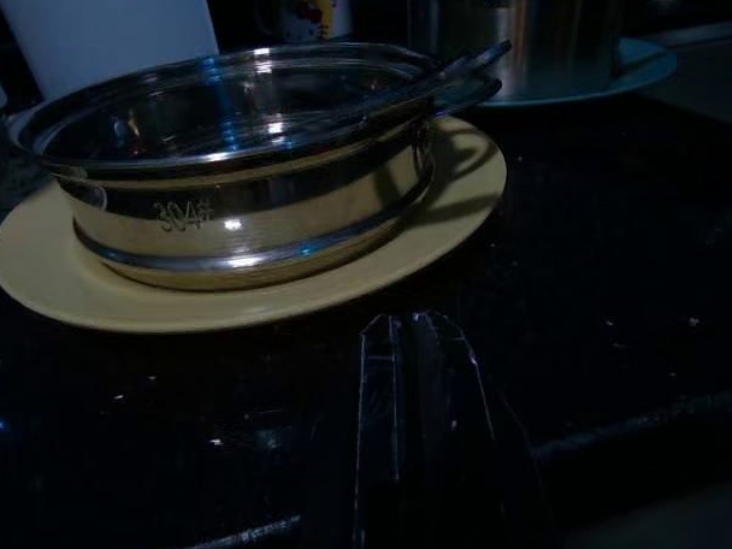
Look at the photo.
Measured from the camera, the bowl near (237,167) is 0.152 meters away.
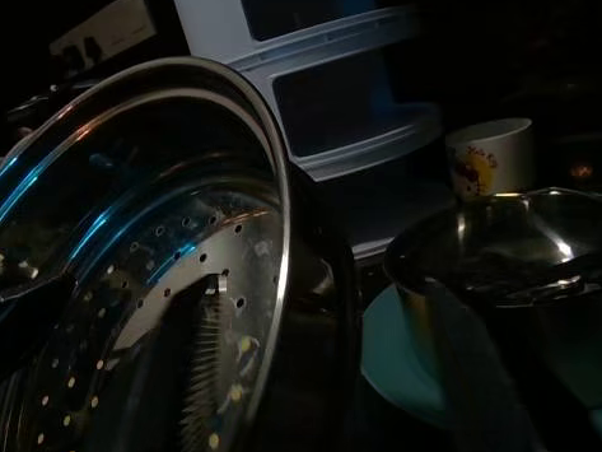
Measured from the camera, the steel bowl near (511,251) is 0.344 meters away.
